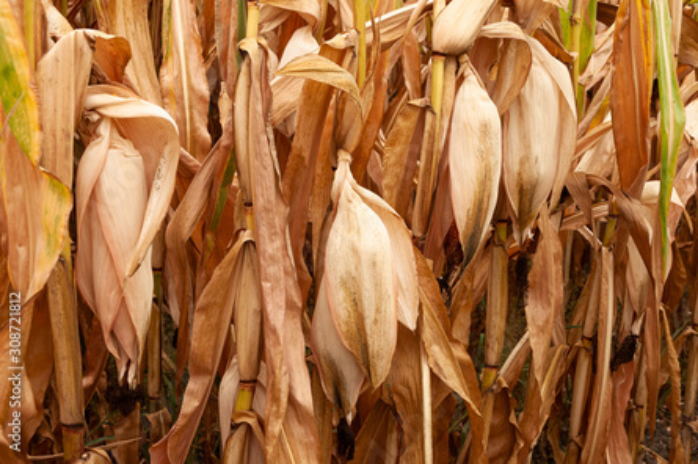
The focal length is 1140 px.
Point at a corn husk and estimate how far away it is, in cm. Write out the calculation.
Location: (123, 215)
Edge pixels: (119, 375), (126, 93)
Apparent size = √((126 − 119)² + (375 − 93)²) = 282 px
Physical size ≈ 25.0 cm
Distance = focal length × physical size ÷ apparent size = 1140 × 25.0 ÷ 282 = 101.1 cm
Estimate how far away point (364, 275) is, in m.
1.009
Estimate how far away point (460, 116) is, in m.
1.085
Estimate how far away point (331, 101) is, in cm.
107.5
